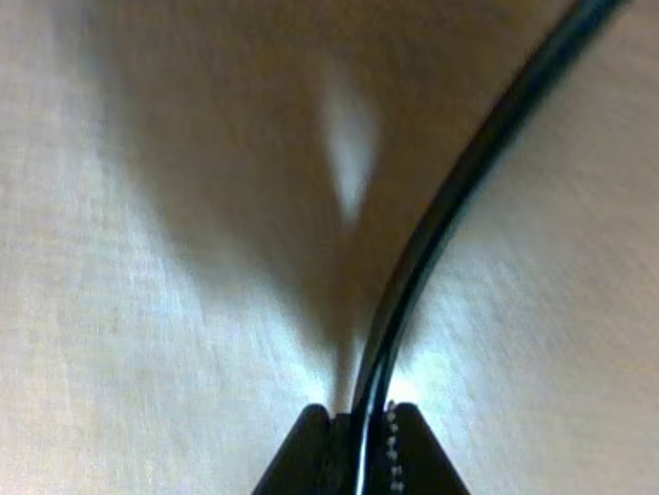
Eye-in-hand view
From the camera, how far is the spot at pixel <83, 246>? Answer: Approximately 9.1 cm.
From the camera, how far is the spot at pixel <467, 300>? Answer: Approximately 9.5 cm.
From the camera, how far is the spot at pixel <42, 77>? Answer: Approximately 7.5 cm.
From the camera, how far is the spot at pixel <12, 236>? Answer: Approximately 9.0 cm.
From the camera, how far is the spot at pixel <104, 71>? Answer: Approximately 7.5 cm.
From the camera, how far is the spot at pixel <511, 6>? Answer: Approximately 6.8 cm.
